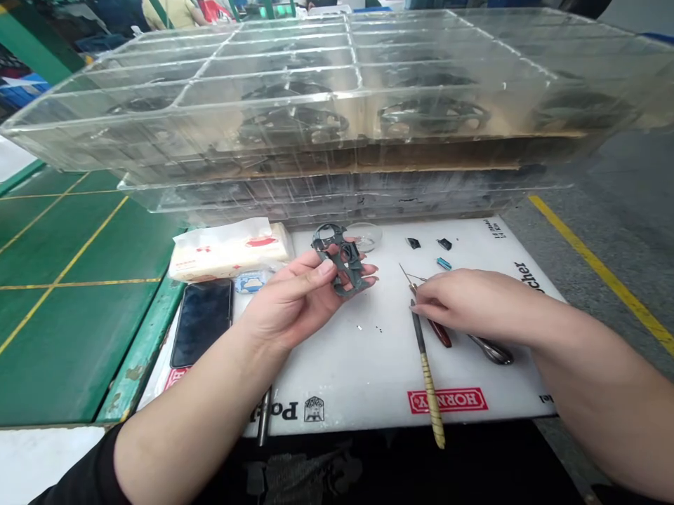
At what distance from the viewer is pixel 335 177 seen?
0.928 ft

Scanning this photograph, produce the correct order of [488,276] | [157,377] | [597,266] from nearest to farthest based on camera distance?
[488,276], [157,377], [597,266]

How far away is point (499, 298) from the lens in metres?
0.198

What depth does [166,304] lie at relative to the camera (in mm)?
384

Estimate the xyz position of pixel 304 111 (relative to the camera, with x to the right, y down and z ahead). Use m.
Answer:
(-0.028, -0.166, 0.200)

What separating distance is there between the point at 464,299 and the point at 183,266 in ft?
1.250

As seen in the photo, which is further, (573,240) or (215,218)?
(573,240)

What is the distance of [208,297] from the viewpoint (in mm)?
363

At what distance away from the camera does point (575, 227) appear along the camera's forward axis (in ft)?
4.278

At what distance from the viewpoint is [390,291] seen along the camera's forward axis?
34.2cm

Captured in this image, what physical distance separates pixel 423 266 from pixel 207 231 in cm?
34.4

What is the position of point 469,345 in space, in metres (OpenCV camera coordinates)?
(0.176, 0.163, 0.280)

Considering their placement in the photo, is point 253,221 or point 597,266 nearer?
point 253,221

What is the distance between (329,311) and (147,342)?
0.306 m

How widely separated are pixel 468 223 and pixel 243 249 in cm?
41.0

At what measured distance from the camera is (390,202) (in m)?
0.337

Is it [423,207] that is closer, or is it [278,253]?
[278,253]

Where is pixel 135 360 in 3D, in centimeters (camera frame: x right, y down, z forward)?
(-29.3, 21.0, 33.4)

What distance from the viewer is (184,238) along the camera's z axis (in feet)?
1.105

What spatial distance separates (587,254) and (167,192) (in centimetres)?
190.3

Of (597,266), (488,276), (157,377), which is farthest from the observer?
(597,266)

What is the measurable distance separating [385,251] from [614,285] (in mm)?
1584

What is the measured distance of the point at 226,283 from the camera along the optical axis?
0.375 m
